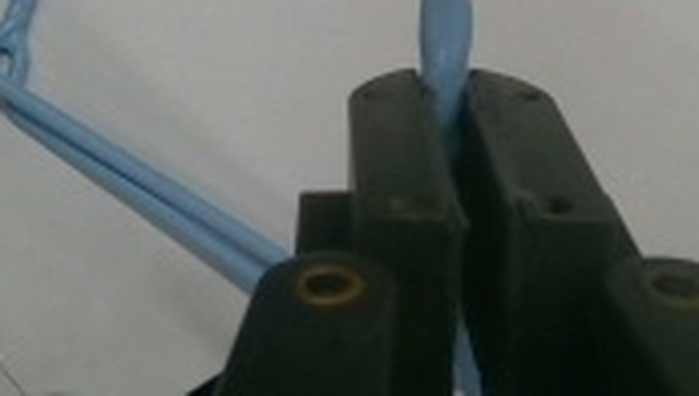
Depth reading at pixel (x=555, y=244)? 3.0 inches.
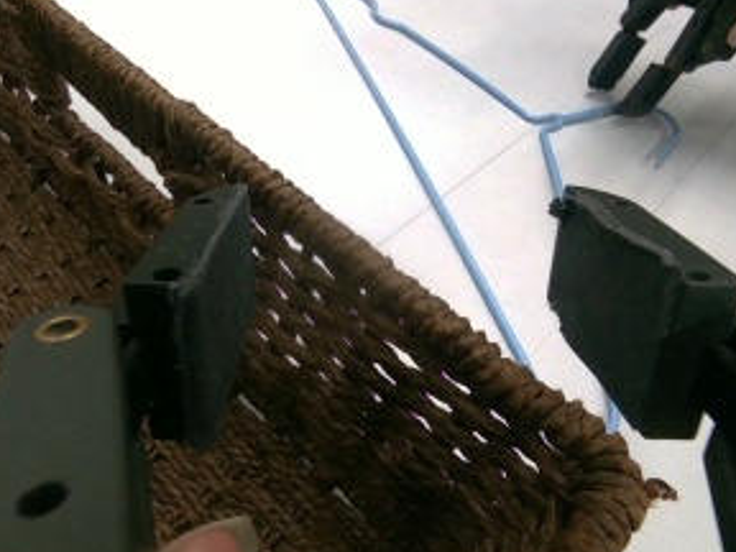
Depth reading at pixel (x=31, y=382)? 2.6 inches.
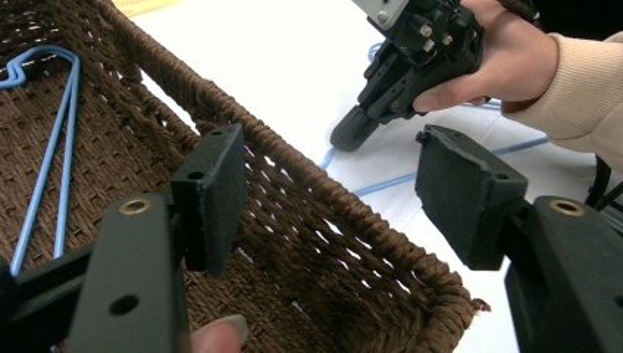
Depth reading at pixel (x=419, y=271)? 4.2 inches.
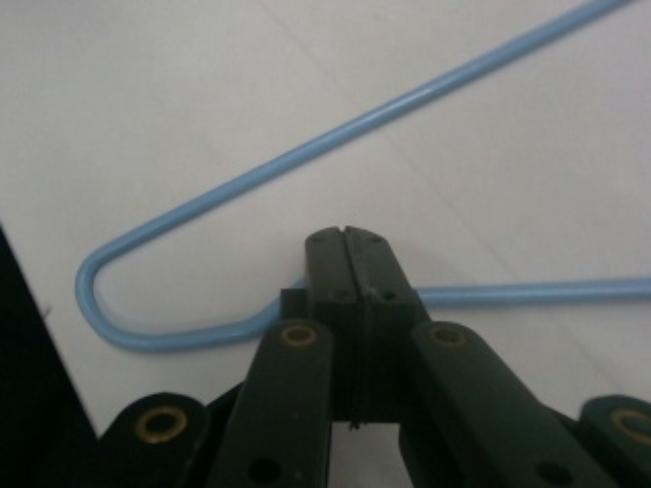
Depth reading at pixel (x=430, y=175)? 4.7 inches.
